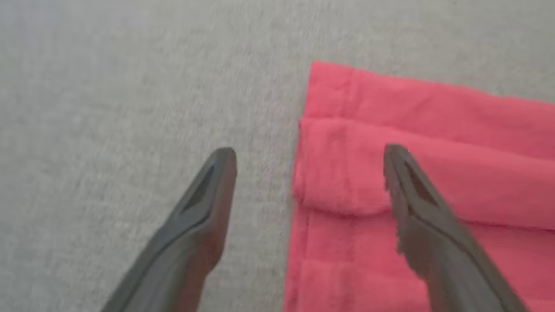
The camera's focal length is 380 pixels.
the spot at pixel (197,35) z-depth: 0.195 m
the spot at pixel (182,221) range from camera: 0.081 m
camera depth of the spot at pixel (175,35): 0.194 m
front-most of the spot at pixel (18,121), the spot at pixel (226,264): the spot at pixel (226,264)
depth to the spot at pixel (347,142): 0.144 m
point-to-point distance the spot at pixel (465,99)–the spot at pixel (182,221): 0.137 m
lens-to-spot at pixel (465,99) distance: 0.161 m
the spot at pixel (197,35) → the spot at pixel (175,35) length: 0.011 m
